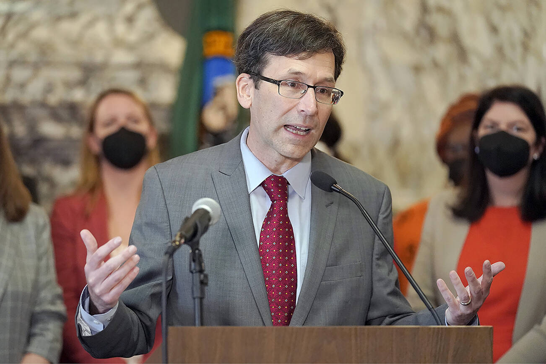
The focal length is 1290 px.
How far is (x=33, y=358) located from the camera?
540 centimetres

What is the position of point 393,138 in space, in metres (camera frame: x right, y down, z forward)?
(0.84, -0.30, 9.02)

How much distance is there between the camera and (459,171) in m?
7.28

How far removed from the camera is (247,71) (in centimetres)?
430

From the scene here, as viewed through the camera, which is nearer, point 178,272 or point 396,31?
point 178,272

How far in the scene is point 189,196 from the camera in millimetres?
4109

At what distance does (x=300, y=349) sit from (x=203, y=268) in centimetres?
33

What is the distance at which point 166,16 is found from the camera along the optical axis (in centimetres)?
862

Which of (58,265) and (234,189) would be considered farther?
(58,265)

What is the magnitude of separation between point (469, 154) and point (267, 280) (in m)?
2.53

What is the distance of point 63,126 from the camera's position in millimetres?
8336

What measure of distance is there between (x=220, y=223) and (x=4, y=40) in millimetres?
4630

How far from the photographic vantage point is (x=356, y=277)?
13.8 feet

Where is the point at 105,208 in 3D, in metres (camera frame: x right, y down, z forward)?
(-0.90, 0.14, 6.94)

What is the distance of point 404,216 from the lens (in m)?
7.62

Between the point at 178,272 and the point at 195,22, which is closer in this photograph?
the point at 178,272

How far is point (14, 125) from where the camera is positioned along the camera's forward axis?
8.24 metres

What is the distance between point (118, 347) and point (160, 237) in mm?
498

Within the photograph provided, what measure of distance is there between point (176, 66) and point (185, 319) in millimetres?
4754

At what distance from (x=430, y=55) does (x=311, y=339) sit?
6.37 m

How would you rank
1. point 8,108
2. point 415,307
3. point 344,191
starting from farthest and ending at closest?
1. point 8,108
2. point 415,307
3. point 344,191

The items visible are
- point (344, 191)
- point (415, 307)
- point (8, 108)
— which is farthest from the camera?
point (8, 108)

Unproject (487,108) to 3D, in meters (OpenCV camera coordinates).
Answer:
(1.04, -0.36, 6.26)
